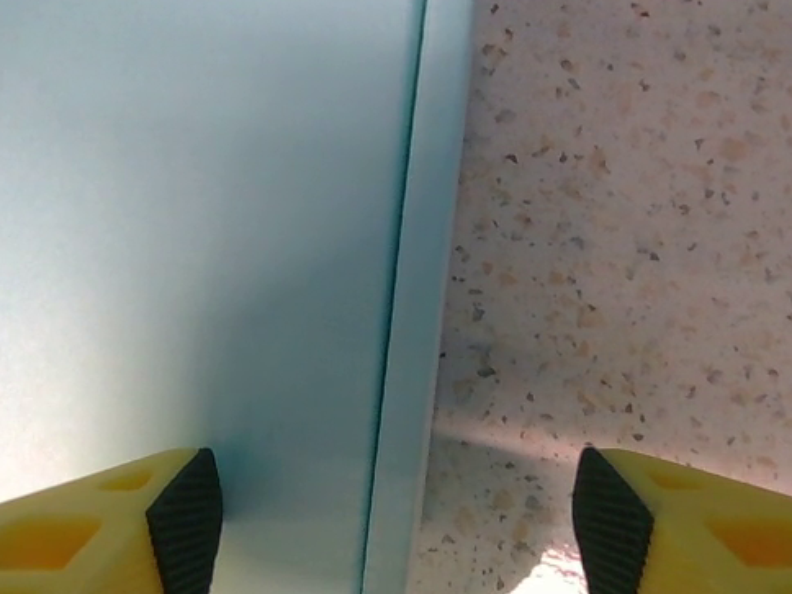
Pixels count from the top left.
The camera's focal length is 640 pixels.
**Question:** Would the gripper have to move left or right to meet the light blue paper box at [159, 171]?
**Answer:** Left

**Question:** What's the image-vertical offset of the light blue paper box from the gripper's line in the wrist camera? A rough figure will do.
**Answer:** Up: 4cm

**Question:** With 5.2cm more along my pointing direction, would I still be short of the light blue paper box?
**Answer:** No

